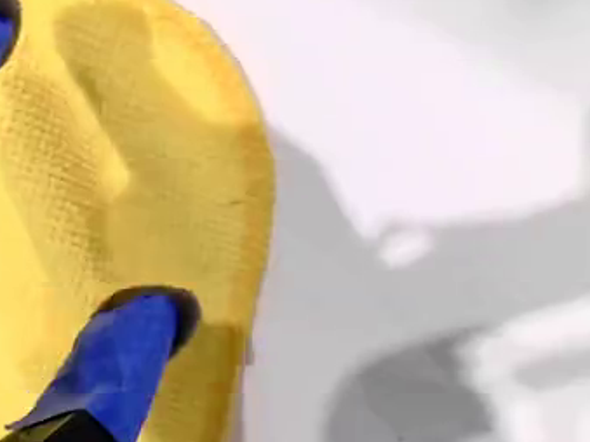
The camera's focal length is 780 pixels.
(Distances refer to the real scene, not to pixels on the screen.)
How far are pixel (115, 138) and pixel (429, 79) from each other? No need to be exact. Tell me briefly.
Best guess: 63 millimeters.
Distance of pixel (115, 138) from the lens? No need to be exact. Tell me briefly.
Approximately 156 millimeters.
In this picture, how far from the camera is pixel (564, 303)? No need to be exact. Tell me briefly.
Close to 142 millimeters.
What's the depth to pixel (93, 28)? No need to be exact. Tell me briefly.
149 millimeters or so.
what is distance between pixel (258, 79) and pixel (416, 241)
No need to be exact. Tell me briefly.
Estimated: 42 millimeters.
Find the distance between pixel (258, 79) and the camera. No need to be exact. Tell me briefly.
Its depth is about 144 millimeters.
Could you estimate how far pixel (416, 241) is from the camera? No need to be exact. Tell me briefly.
Maybe 147 millimeters.
